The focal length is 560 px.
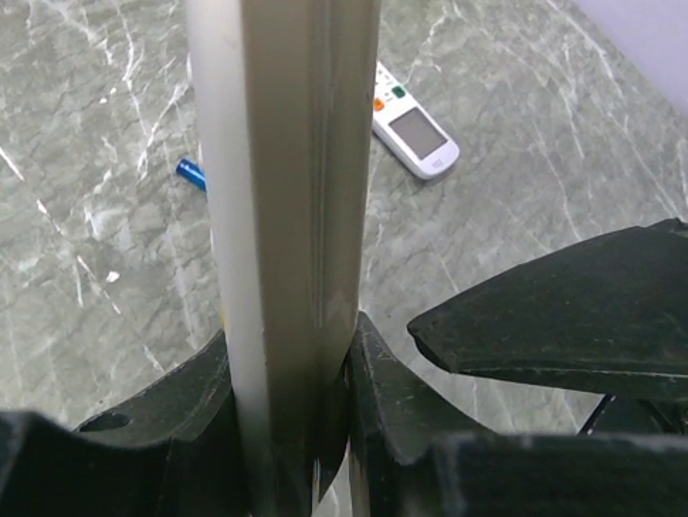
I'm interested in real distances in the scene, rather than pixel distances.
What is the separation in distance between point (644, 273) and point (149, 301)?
0.840 feet

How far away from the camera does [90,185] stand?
0.320 m

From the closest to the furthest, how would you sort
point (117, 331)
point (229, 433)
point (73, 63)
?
point (229, 433) < point (117, 331) < point (73, 63)

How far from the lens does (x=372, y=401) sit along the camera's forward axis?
88mm

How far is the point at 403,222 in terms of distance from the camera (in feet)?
1.301

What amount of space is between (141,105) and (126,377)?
0.177m

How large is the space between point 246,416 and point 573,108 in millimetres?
535

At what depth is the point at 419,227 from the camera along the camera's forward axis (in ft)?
1.313

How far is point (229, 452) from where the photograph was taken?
8.8 centimetres

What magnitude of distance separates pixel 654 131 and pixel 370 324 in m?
0.563

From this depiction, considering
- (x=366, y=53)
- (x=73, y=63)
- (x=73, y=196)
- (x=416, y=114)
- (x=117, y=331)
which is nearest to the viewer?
(x=366, y=53)

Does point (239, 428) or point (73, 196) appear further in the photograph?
point (73, 196)

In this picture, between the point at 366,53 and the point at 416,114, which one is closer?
the point at 366,53

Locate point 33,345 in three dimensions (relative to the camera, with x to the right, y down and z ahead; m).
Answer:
(-0.156, 0.044, 0.273)

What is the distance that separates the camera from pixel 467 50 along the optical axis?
1.684ft

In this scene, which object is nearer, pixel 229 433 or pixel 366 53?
pixel 366 53

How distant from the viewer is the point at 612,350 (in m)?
0.098

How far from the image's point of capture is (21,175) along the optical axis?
0.307 metres

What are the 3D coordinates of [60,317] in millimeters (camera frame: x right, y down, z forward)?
(-147, 31, 284)

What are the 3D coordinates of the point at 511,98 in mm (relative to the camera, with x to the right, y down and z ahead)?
(152, -145, 508)

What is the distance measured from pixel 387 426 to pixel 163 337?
9.75 inches

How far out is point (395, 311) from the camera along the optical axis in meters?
0.362
